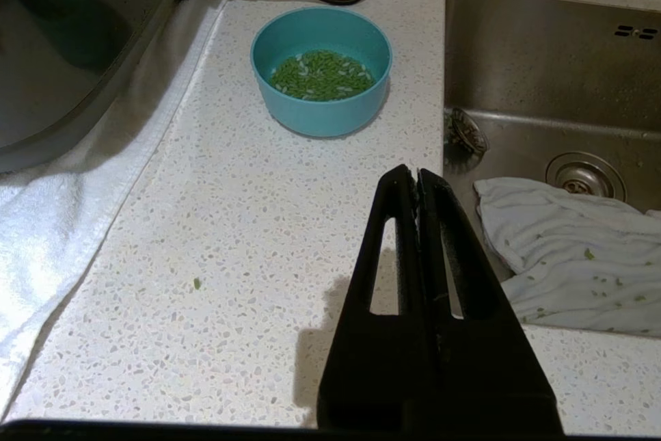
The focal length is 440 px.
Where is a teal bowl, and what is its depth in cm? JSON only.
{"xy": [320, 27], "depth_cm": 37.4}
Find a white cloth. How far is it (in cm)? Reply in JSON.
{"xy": [624, 271], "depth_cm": 51.9}
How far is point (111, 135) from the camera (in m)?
0.33
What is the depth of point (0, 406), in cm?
23.8
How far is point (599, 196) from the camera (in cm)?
58.6
